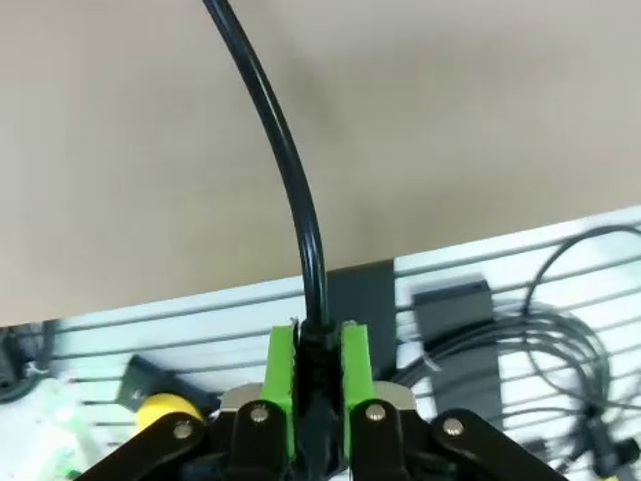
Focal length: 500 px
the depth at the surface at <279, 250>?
about 8.1 inches
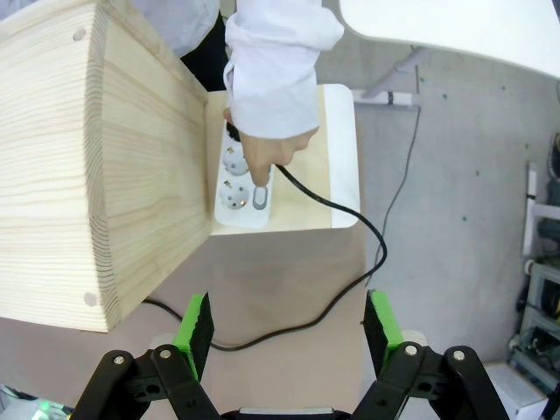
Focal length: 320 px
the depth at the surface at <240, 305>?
about 19.6 inches
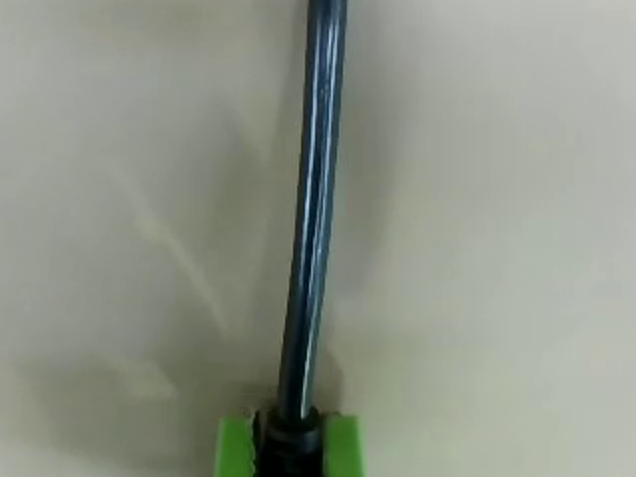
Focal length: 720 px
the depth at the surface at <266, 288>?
about 5.9 inches
